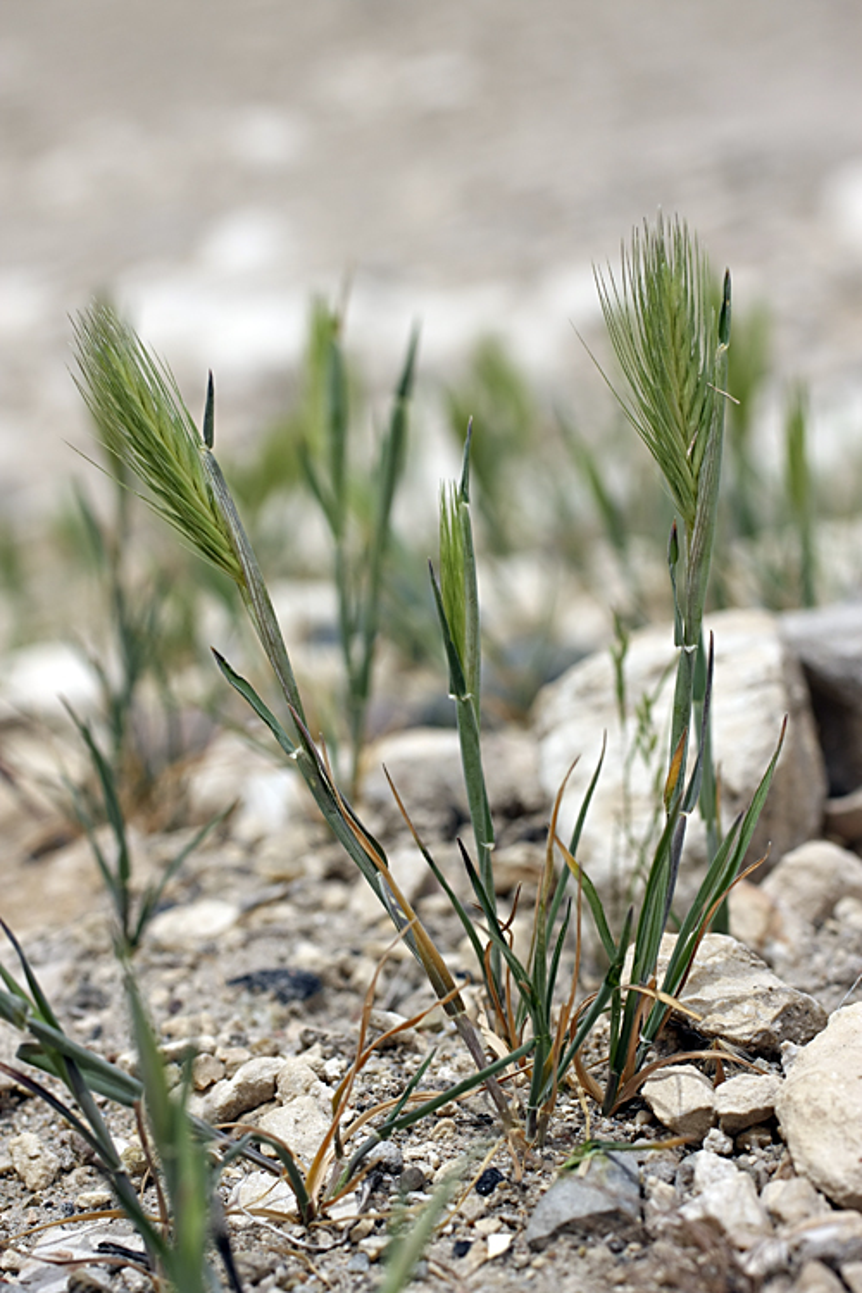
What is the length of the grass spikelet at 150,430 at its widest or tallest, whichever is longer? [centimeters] About 5.2 cm.
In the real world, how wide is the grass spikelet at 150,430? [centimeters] I'd say 1.9 cm.
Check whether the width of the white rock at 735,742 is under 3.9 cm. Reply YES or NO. NO
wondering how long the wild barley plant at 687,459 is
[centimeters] I make the wild barley plant at 687,459 about 15.3 cm.
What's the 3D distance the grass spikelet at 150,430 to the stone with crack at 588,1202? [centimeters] About 15.1 cm apart.
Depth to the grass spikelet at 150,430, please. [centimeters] Somewhere near 24.1 cm.
